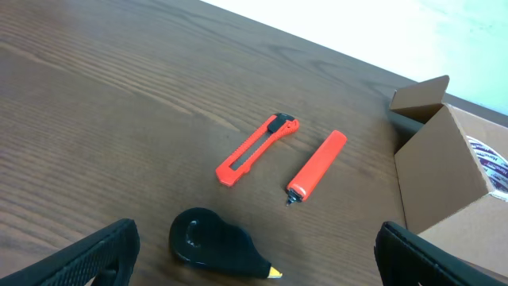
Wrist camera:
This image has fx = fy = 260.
For alignment with the red cutter located at 281,125, would you move the gripper left or right? For alignment with the red cutter located at 281,125, the direction of travel is right.
Robot, is the red marker located at 304,182 under 10 inches from your finger tips? Return a boolean. True
Along the direction of approach, how far does the red cutter located at 281,125 lie ahead of the tips? The gripper's remaining advance to be level with the red cutter located at 281,125 is 9.1 inches.
